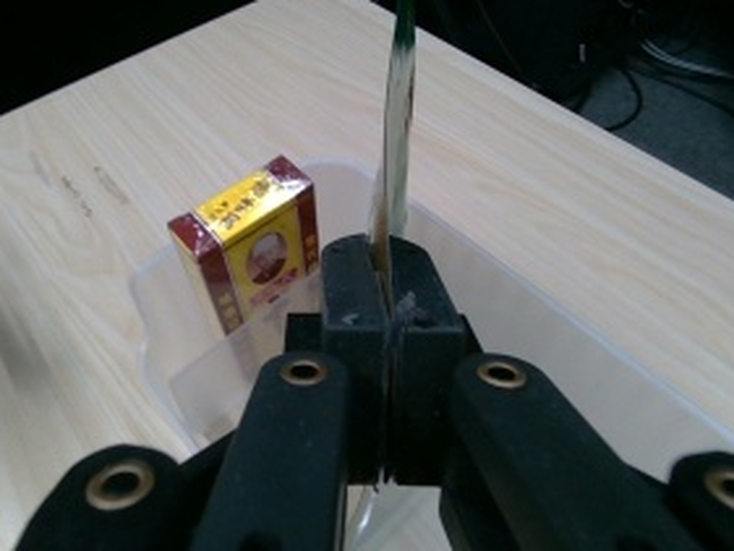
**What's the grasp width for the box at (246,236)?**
roughly 61 mm

